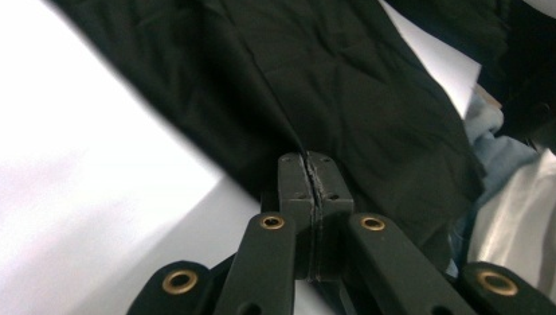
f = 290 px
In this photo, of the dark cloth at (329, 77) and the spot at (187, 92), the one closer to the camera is the spot at (187, 92).
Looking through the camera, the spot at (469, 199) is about 0.17 meters away.
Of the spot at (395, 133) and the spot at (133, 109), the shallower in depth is the spot at (133, 109).
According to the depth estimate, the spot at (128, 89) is 0.12 meters from the camera.
